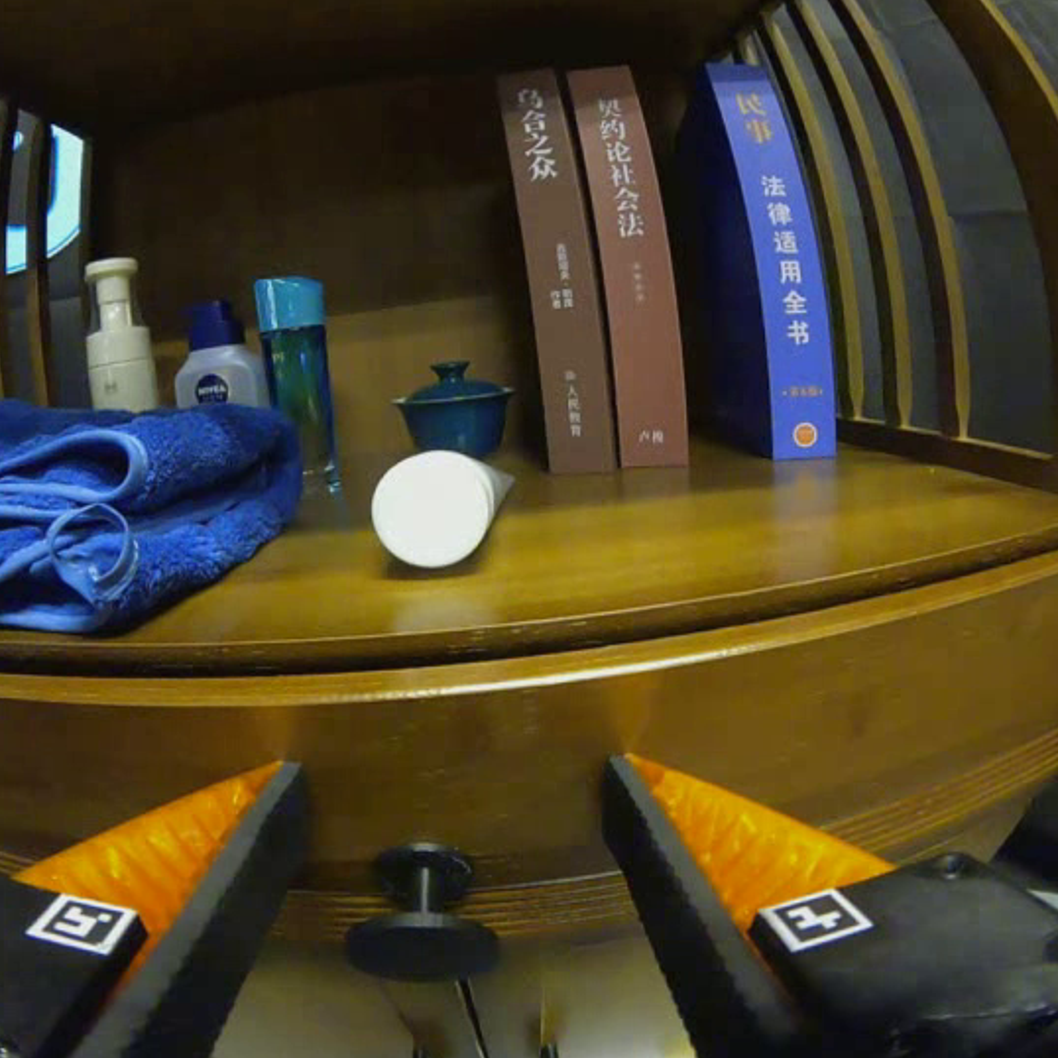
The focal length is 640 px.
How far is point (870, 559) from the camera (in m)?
0.157
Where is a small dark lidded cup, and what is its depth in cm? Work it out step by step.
Location: (455, 410)
Opposite edges: (396, 401), (505, 415)
Size in pixels = √((505 - 396)² + (415 - 401)²) = 110 px
Actual size ≈ 6.5 cm
Depth = focal length · actual size / size in pixels = 640 · 6.5 / 110 = 37.8 cm
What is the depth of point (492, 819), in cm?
13.9
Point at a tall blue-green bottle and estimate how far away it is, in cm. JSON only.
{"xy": [297, 366], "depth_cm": 35.5}
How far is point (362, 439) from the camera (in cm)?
50.0
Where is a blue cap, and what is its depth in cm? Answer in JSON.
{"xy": [213, 323], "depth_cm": 37.7}
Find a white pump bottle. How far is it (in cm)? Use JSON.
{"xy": [118, 337], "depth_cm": 35.5}
